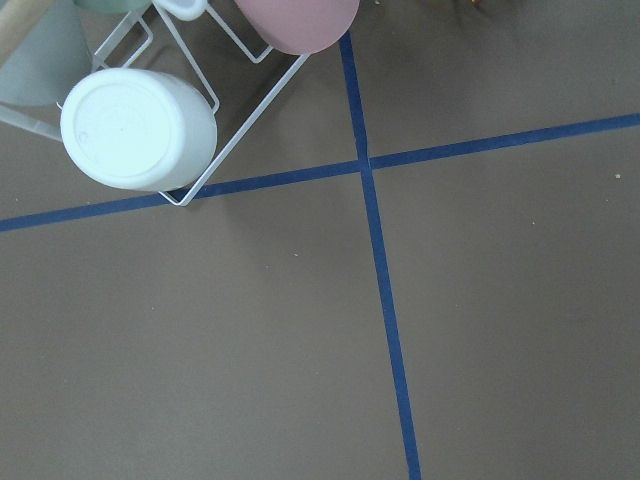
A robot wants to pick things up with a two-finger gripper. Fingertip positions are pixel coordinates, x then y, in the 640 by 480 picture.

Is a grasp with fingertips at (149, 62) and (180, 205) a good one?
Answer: Yes

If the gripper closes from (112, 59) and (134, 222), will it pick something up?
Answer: Yes

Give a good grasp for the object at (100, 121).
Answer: [[115, 206], [179, 63]]

